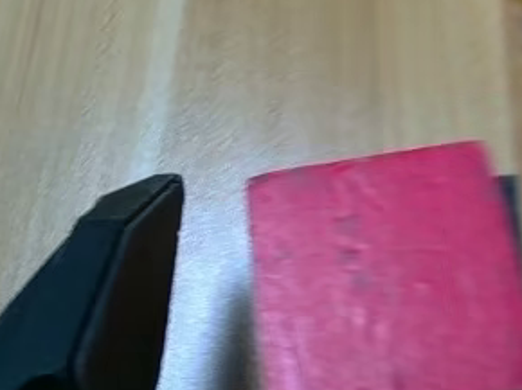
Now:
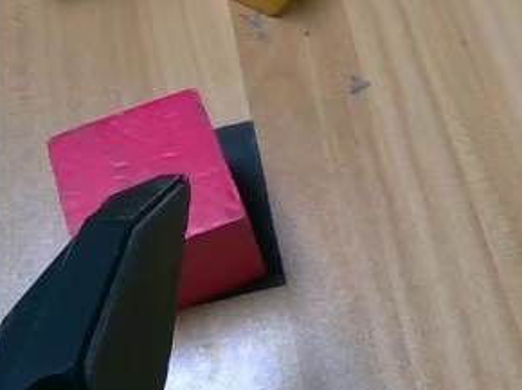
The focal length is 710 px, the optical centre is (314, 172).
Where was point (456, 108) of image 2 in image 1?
out of view
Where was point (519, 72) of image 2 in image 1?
out of view
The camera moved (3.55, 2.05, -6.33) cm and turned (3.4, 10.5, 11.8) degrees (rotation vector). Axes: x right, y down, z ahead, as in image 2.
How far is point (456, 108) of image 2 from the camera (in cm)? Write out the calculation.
Same point in image 1: out of view, so can't triangulate
Depth ≈ 22.5 cm
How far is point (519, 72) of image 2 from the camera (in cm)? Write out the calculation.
Same point in image 1: out of view, so can't triangulate
Depth ≈ 23.2 cm
